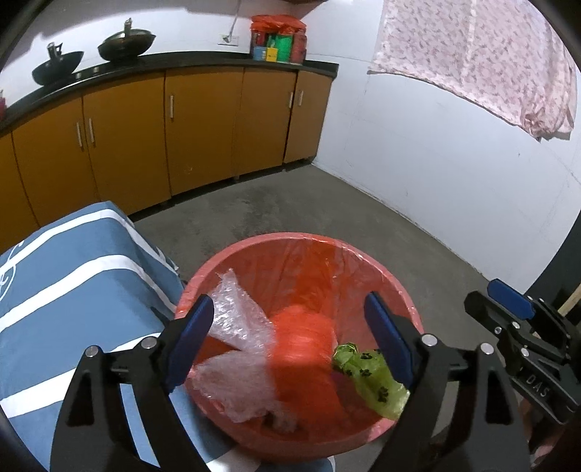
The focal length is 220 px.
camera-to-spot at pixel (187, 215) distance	106.8 centimetres
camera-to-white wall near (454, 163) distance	99.9 centimetres
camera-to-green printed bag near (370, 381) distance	17.4 centimetres
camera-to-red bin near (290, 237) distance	31.0 centimetres
